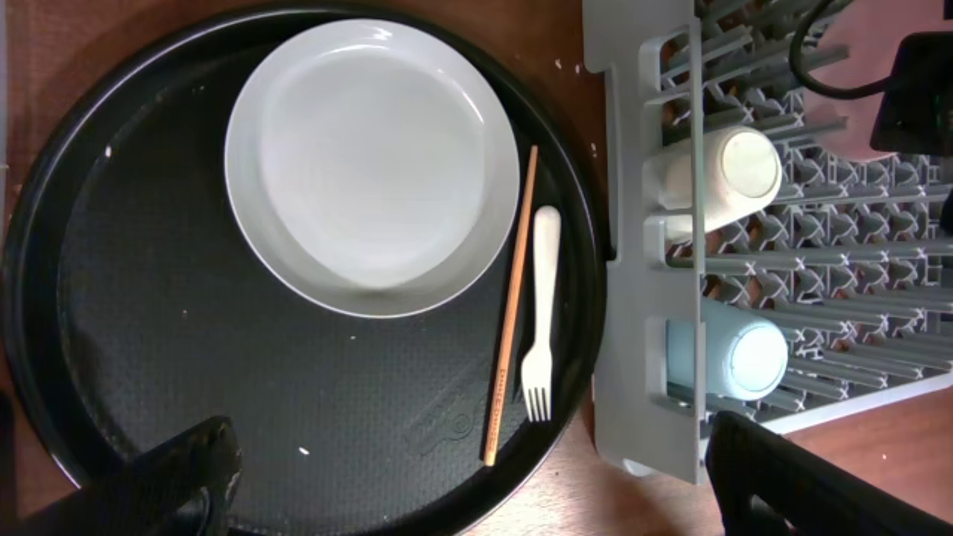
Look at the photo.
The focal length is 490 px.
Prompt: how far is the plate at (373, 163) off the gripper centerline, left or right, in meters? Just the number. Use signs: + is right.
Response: -0.069

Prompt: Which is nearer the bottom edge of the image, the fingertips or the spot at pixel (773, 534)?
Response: the spot at pixel (773, 534)

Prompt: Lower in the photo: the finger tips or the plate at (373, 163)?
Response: the finger tips

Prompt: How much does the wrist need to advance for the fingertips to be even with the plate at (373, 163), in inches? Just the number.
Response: 9.7

